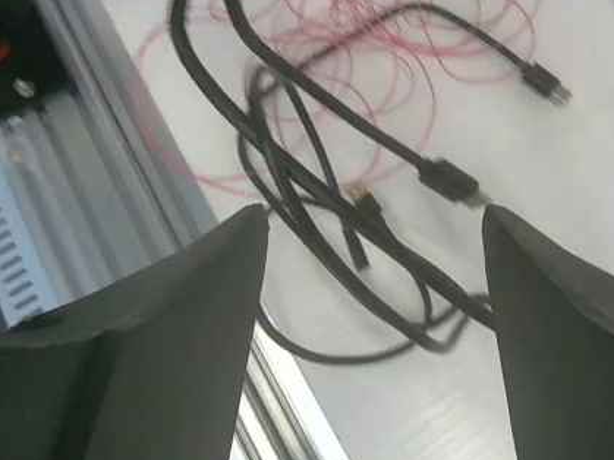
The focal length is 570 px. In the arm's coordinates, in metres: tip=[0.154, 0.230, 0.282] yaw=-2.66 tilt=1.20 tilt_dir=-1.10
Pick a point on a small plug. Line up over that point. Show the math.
Small plug: pixel (538, 78)
Where the gripper would land: (372, 304)
Error right in the image ≈ 0.135 m
Error up in the image ≈ 0.176 m
Image right, in the arm's axes = (cos(yaw), sin(yaw)) = (cos(-2.66), sin(-2.66)) = (-0.886, -0.463)
Image up, in the arm's axes = (-sin(yaw), cos(yaw)) = (0.463, -0.886)
Move = error right · image right + error up · image up = 0.135 · (-0.886, -0.463) + 0.176 · (0.463, -0.886) = (-0.038, -0.218) m
Target = tip + move = (0.154, 0.230) + (-0.038, -0.218) = (0.116, 0.012) m
Length of the move = √((-0.038)² + (-0.218)²) = 0.221 m
Lined up to begin with (within 0.02 m)? 0.221 ≥ 0.02, so no
